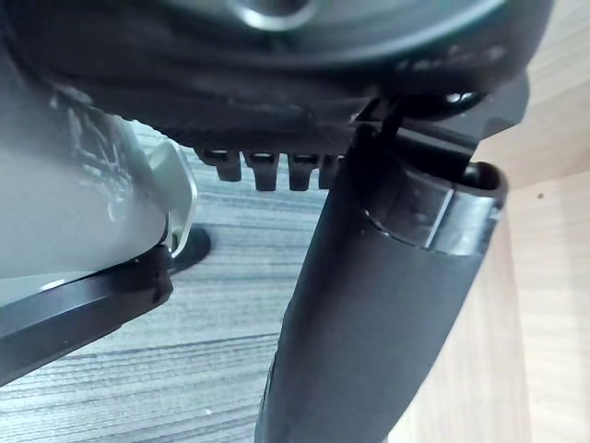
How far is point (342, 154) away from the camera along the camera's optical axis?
92 mm

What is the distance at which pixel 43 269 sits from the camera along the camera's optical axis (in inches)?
3.51

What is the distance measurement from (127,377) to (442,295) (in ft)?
1.54

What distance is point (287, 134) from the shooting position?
2.73 inches

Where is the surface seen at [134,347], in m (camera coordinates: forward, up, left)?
(0.389, -0.158, 0.241)

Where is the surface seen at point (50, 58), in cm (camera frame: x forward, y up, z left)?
(3.9, 2.6, 3.7)

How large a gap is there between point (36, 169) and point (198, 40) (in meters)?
0.06

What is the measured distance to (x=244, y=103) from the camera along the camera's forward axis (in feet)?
0.16

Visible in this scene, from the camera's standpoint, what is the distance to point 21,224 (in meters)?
0.07

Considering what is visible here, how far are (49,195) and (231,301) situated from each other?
1.318 feet

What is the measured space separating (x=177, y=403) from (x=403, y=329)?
46.7 centimetres

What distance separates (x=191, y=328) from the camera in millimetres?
422

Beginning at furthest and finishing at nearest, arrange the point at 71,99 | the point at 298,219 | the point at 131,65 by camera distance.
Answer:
the point at 298,219 → the point at 71,99 → the point at 131,65

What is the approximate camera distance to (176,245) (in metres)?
0.16

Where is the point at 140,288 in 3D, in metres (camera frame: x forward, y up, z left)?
(0.127, -0.024, 0.076)

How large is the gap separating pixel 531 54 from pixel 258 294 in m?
0.46

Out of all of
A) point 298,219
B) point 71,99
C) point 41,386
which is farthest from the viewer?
point 298,219

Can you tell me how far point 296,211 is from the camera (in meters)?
0.52

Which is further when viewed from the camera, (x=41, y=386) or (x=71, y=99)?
(x=41, y=386)

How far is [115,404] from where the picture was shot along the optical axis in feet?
1.22

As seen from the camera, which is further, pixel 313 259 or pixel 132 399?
pixel 132 399

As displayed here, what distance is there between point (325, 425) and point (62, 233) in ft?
0.30

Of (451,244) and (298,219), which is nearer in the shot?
(451,244)
